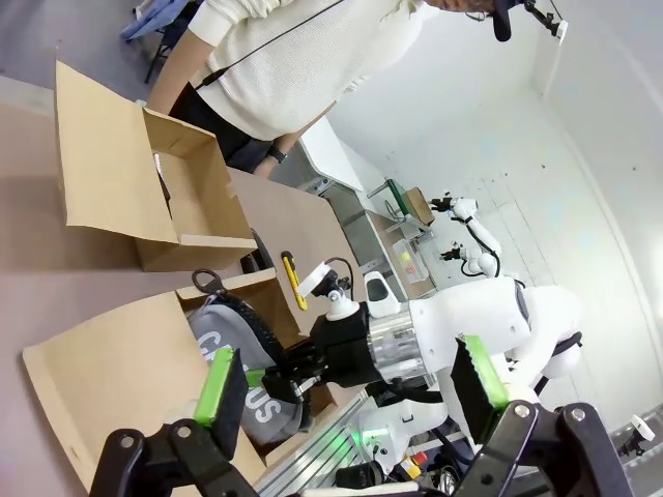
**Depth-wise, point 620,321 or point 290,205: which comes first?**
Point 290,205

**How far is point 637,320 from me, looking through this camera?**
2.45 meters

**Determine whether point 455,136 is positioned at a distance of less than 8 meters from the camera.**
Yes

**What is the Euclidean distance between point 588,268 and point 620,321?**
0.56 meters

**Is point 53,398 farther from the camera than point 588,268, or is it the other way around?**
Point 588,268

